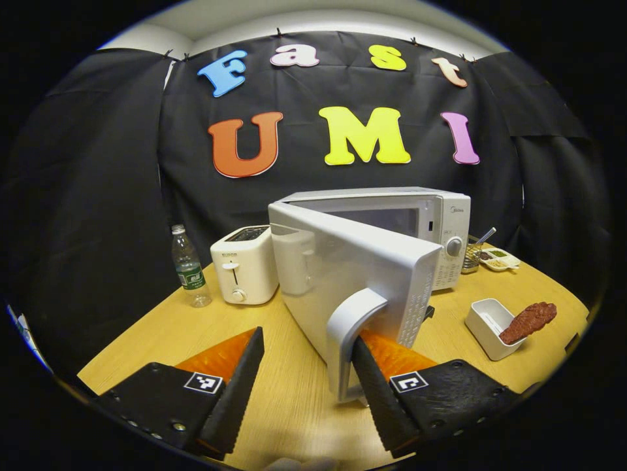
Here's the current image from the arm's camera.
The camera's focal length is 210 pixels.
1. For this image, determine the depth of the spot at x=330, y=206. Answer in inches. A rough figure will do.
Around 15 in
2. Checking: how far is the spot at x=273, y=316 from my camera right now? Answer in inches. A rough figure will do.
Around 15 in
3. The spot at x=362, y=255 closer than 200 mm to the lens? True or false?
True
